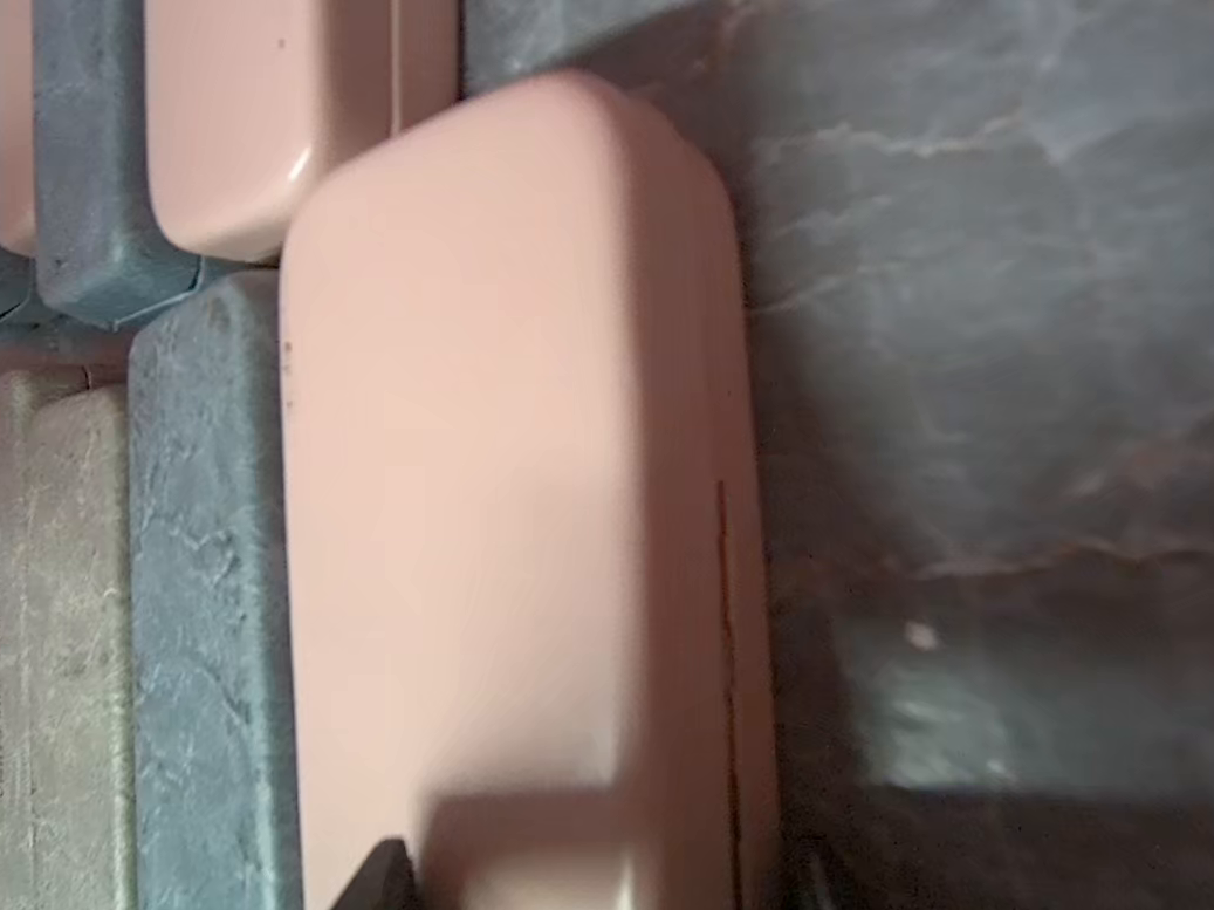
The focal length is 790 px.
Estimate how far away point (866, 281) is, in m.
0.09
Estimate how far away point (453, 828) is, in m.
0.09
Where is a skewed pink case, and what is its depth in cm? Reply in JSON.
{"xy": [528, 576], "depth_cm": 8.4}
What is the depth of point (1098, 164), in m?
0.08
